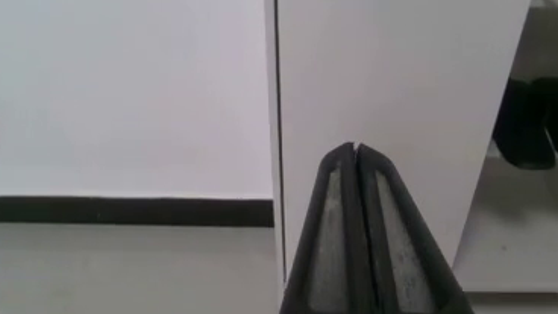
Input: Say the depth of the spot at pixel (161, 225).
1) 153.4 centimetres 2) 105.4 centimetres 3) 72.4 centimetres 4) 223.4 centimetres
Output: 2
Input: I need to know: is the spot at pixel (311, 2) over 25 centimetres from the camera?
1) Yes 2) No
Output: 1
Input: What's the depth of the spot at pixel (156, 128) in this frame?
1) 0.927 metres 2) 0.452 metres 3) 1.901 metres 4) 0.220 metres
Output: 1
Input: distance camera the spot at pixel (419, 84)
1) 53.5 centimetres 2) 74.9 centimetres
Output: 1
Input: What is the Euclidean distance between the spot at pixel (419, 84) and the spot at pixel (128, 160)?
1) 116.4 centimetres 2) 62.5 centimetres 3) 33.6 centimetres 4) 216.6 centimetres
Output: 2
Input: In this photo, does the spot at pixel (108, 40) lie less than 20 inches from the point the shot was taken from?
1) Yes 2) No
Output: 2
